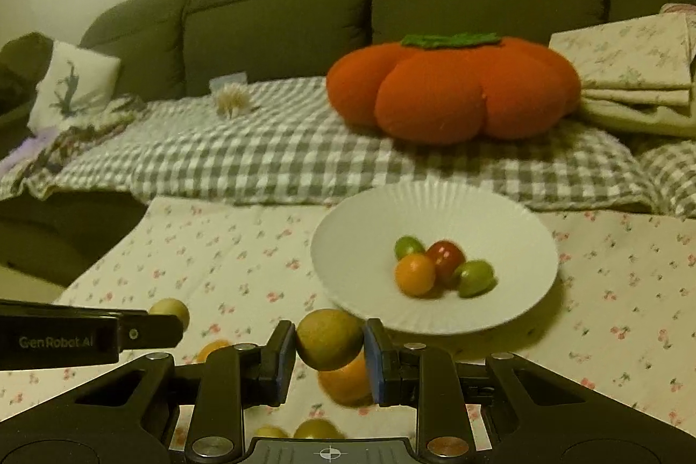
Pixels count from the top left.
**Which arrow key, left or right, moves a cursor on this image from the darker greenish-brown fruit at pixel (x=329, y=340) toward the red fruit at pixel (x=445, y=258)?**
Right.

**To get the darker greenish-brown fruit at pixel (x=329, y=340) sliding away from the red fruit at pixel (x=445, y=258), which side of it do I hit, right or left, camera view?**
Right.

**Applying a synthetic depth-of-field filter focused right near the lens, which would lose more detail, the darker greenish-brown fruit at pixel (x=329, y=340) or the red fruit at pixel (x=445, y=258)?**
The red fruit.

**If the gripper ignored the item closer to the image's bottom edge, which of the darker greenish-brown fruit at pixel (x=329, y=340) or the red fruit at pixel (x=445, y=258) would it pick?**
The red fruit.

